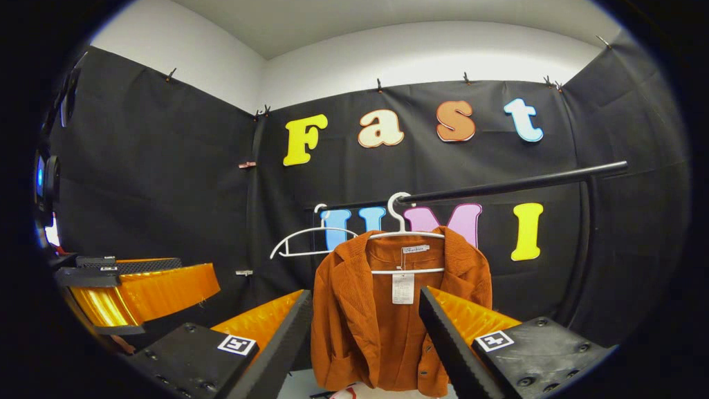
The z-distance from the camera to pixel (359,214) is 104.5 cm.
Looking at pixel (300,69) and pixel (187,243), the camera sits closer to pixel (187,243).
The nearer to the camera, of pixel (298,239) and pixel (443,198), is pixel (443,198).
Pixel (361,129) lies at a distance from pixel (359,214) of about 49.1 cm.
The distance separating pixel (300,69) and pixel (187,243) is roughly 189.7 cm.
From the viewpoint of this photo, pixel (361,129) is 108.9 cm away.
From the look of it, pixel (483,100) is 94.2 cm from the camera.
